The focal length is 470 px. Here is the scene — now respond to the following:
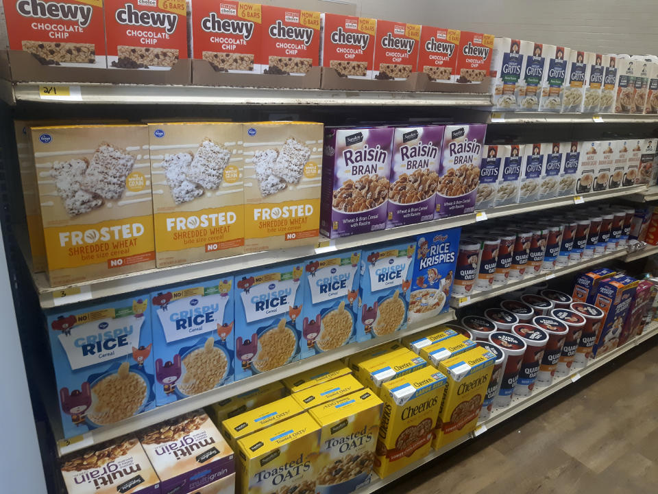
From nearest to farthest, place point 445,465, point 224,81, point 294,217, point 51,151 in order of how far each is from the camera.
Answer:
point 51,151 < point 224,81 < point 294,217 < point 445,465

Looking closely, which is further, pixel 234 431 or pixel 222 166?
pixel 234 431

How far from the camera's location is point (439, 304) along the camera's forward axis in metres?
2.21

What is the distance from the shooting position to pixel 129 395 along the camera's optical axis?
1423 millimetres

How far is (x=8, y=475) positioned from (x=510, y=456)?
2262 millimetres

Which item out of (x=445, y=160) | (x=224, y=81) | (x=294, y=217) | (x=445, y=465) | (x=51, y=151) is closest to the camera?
(x=51, y=151)

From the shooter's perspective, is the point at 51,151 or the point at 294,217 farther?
the point at 294,217

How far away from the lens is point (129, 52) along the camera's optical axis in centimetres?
115

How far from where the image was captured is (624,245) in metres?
3.23

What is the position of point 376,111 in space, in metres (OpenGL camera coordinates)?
(0.22, 0.63, -2.19)

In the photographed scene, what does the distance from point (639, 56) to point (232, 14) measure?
2.81 metres

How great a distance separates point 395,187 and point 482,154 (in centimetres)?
57

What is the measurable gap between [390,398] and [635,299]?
84.0 inches

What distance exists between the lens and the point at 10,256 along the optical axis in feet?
4.96

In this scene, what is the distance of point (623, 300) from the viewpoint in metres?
2.97

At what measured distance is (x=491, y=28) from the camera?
3.59 meters

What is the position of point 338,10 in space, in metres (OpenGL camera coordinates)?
(0.04, 0.99, -1.99)

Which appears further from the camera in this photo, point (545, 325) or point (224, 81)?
point (545, 325)

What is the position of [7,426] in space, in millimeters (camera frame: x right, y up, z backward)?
(-550, -306, -810)

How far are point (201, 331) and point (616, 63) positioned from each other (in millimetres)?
2511

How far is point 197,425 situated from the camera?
5.23 ft

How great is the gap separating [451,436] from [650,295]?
6.49 feet

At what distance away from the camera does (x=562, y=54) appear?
2.22 metres
